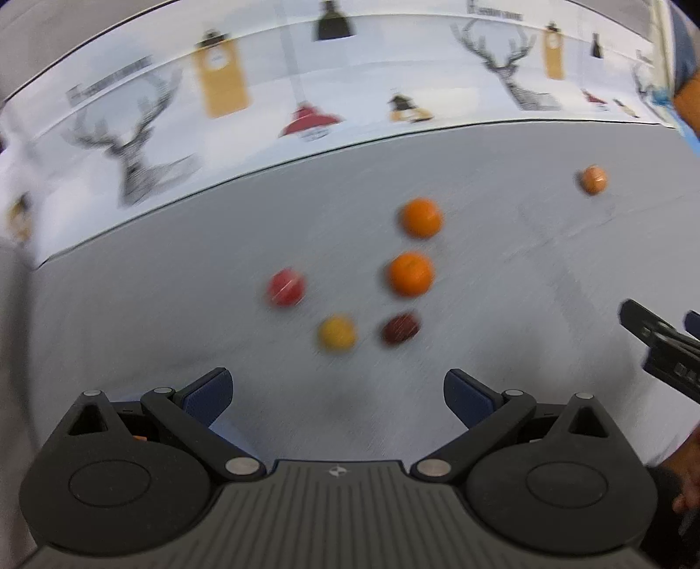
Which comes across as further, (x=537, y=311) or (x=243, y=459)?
(x=537, y=311)

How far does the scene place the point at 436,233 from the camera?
0.298m

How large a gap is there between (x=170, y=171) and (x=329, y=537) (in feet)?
1.441

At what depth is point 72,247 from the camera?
31.9cm

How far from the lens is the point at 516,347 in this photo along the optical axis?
242 millimetres

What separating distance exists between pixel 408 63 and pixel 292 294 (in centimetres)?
39.7

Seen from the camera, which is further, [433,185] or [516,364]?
[433,185]

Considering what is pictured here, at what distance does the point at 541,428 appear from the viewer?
79mm

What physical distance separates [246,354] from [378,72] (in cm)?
41.8

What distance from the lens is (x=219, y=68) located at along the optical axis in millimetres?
341

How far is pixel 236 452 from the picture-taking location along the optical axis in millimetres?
64

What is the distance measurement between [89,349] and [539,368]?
1.401 feet

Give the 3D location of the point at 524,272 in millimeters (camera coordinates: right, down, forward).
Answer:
(176, -19, 275)

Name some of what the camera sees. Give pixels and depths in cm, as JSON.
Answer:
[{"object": "grey tabletop", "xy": [503, 271], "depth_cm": 27.7}, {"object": "single smaller orange fruit", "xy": [592, 178], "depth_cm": 31.3}, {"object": "dark red fruit", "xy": [399, 328], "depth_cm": 24.4}, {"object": "yellow fruit", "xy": [337, 333], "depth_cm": 24.4}, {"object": "bright red fruit", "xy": [286, 287], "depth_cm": 26.2}, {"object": "white printed cloth", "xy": [359, 82], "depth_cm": 39.6}]

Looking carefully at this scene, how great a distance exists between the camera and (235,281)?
28.9 centimetres

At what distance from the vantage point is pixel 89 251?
31.4 centimetres

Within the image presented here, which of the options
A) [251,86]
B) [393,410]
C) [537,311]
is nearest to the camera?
[393,410]

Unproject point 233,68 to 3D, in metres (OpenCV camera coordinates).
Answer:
(-0.146, -0.303, 0.346)
